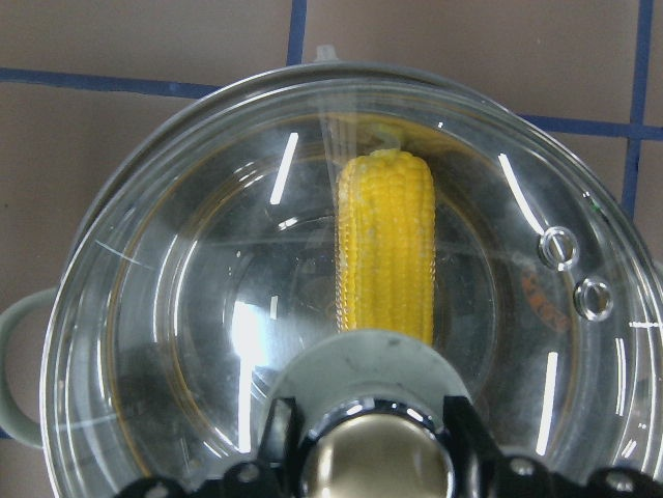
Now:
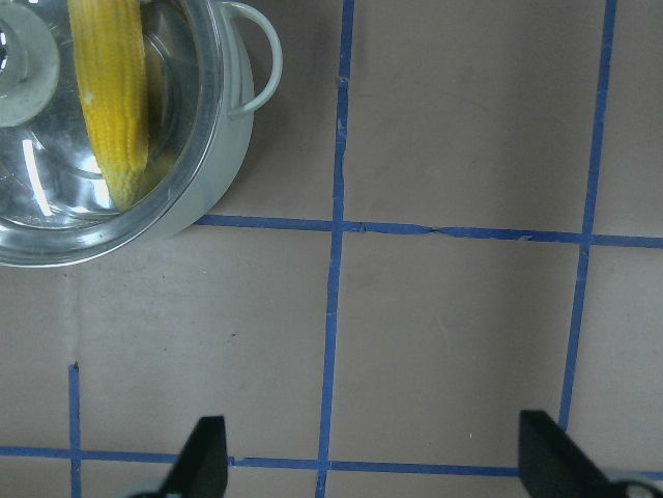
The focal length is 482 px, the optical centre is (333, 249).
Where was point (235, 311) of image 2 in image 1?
out of view
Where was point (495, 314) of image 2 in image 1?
out of view
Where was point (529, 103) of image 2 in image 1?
out of view
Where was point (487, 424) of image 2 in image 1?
out of view
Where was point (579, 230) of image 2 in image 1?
out of view
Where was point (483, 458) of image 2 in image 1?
out of view
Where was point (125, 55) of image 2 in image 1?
[426, 296]
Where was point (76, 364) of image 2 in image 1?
out of view
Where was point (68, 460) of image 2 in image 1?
out of view
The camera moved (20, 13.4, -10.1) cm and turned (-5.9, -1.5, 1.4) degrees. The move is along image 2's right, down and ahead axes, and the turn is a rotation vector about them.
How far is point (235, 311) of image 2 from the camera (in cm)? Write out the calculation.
Match in image 1: out of view, so can't triangulate
Depth ≈ 45.4 cm
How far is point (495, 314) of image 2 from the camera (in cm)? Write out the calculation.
Match in image 1: out of view, so can't triangulate
Depth ≈ 45.9 cm
